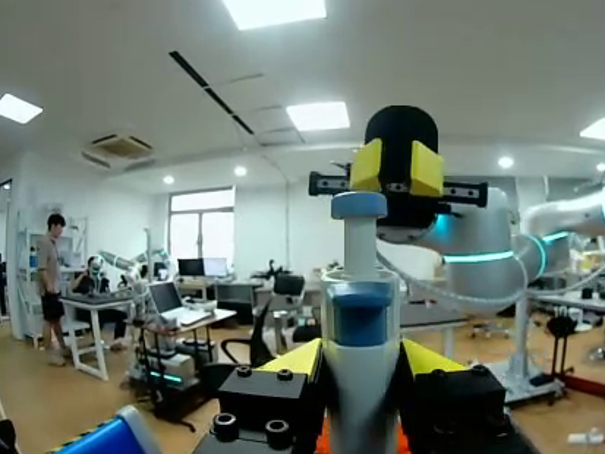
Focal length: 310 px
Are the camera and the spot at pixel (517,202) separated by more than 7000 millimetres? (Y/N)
N.
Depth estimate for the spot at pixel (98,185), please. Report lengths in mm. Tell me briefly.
The depth of the spot at pixel (98,185) is 4450 millimetres.
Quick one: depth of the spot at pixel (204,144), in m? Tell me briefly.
From the lens, the spot at pixel (204,144) is about 3.905 metres away.
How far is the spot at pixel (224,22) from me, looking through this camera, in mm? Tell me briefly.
Relative to the camera, the spot at pixel (224,22) sits at a depth of 1697 millimetres.
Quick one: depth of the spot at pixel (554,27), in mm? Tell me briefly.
The spot at pixel (554,27) is at a depth of 1277 millimetres.
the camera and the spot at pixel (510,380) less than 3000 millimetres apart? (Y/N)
Y.
